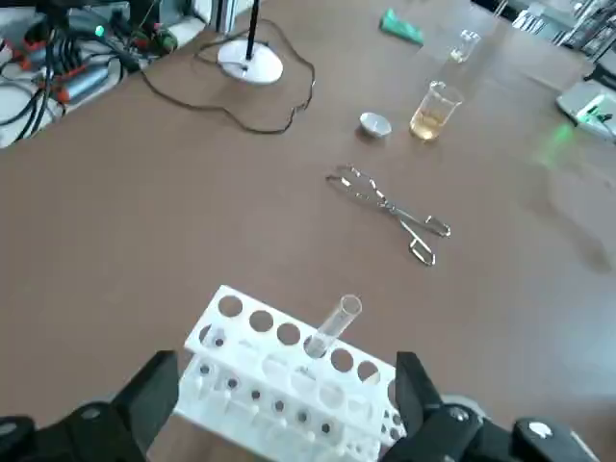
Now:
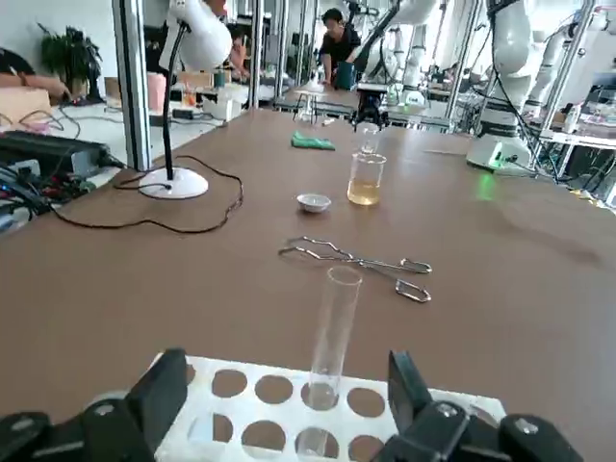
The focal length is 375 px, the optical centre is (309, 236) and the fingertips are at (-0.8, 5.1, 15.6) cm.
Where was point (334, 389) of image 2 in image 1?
[326, 345]
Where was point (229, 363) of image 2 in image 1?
[263, 305]
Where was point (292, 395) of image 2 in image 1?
[297, 341]
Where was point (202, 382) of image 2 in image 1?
[244, 316]
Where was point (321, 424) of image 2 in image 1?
[310, 366]
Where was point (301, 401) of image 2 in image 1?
[302, 348]
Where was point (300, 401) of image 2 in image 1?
[302, 347]
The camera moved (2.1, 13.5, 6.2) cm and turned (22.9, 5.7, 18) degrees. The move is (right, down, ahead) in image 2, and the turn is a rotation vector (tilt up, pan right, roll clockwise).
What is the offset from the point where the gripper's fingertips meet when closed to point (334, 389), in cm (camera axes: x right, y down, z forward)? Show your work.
In image 1: (326, 345)
Lens distortion: small
Corrected for the turn = (326, 345) rotated by (-22.9, -5.7, -18) degrees = (356, 529)
Disparity in y = 529 − 389 = 140 px
Pixels from centre = 529 − 236 = 293 px
Depth = (focal length × move down − pixels from centre × move ahead) / disparity = (375 × 13.5 − 293 × 6.2) / 140 = (5062.5 − 1816.6) / 140 = 3245.9 / 140 = 23.2 cm
Right of the camera = (x − centre x) × depth / focal length = (334 − 309) × 23.2 / 375 = 1.5 cm
Down from the camera = (y − centre y) × depth / focal length = (389 − 236) × 23.2 / 375 = 9.5 cm
From the fingertips = (right, down, depth) − fingertips = (1.5, 9.5, 23.2) − (-0.8, 5.1, 15.6) = (2.3, 4.4, 7.6) cm
Between the fingers? no
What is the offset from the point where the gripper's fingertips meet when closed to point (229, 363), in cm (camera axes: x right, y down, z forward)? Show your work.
In image 1: (263, 305)
Lens distortion: small
Corrected for the turn = (263, 305) rotated by (-22.9, -5.7, -18) degrees = (268, 504)
Disparity in y = 504 − 363 = 141 px
Pixels from centre = 504 − 236 = 268 px
Depth = (focal length × move down − pixels from centre × move ahead) / disparity = (375 × 13.5 − 268 × 6.2) / 141 = (5062.5 − 1661.6) / 141 = 3400.9 / 141 = 24.1 cm
Right of the camera = (x − centre x) × depth / focal length = (229 − 309) × 24.1 / 375 = -5.1 cm
Down from the camera = (y − centre y) × depth / focal length = (363 − 236) × 24.1 / 375 = 8.2 cm
From the fingertips = (right, down, depth) − fingertips = (-5.1, 8.2, 24.1) − (-0.8, 5.1, 15.6) = (-4.3, 3.1, 8.5) cm
Between the fingers? no
